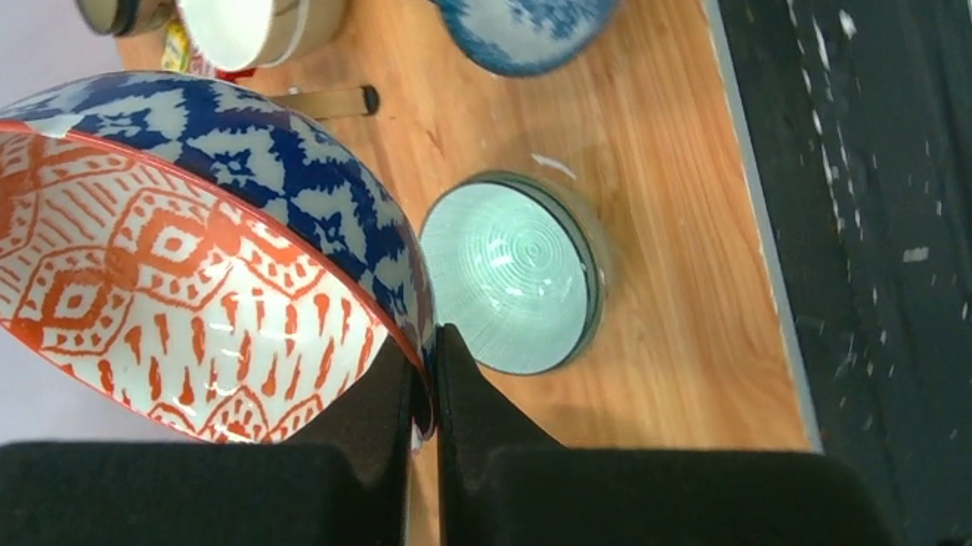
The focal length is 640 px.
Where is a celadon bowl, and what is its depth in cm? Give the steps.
Location: (513, 272)
Edges: (490, 172), (537, 374)
Apparent size = √((537 − 490)² + (374 − 172)²) = 207 px
Physical size ≈ 11.5 cm
Depth = focal length × physical size / apparent size = 640 × 11.5 / 207 = 35.6 cm
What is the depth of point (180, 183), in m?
0.155
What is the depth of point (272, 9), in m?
0.413
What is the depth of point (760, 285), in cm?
32.7
